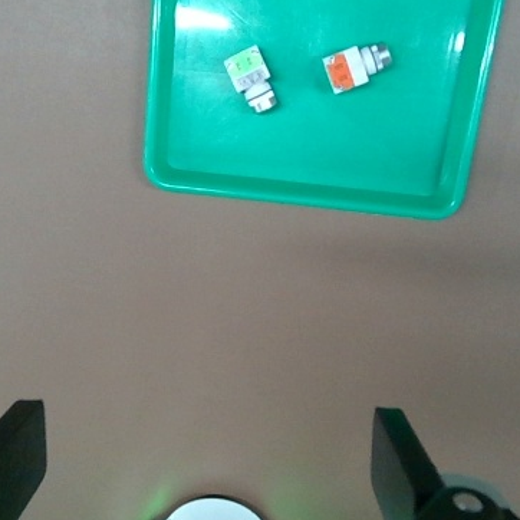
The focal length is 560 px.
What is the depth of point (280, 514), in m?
0.73
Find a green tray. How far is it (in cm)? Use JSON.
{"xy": [319, 197], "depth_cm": 59.1}
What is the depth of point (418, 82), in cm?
57.3
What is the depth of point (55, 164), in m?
0.62
